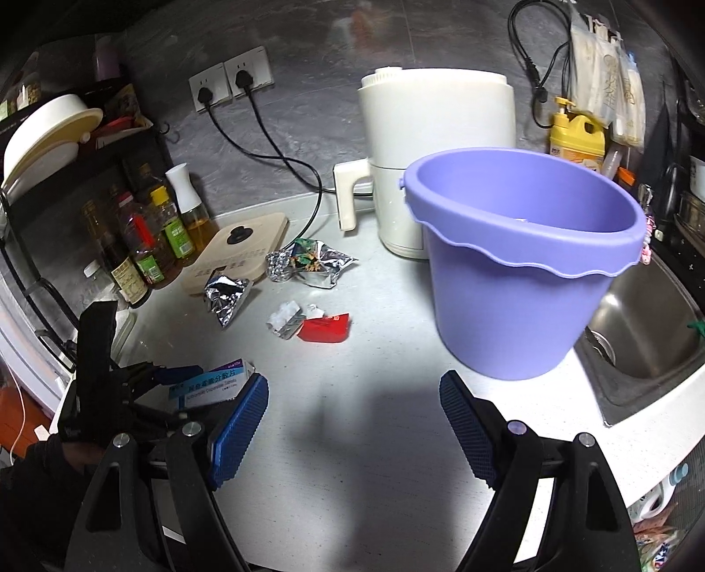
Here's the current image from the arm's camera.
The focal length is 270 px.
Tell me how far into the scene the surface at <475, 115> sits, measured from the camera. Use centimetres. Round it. 22
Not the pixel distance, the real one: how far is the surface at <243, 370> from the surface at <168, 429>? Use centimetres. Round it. 11
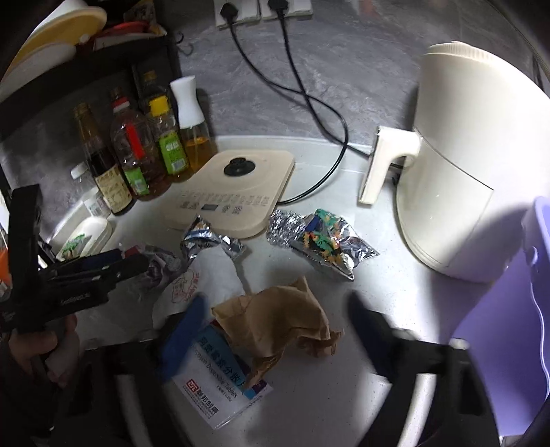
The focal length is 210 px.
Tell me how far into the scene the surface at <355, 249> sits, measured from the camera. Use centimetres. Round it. 21
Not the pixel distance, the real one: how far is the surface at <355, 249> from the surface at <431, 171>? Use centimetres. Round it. 12
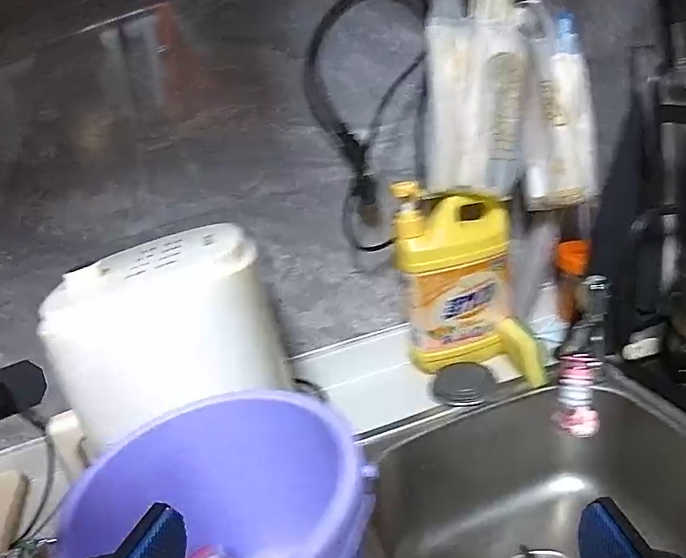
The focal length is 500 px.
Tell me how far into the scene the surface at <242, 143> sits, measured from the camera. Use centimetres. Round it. 57
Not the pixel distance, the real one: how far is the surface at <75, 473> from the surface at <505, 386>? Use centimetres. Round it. 51
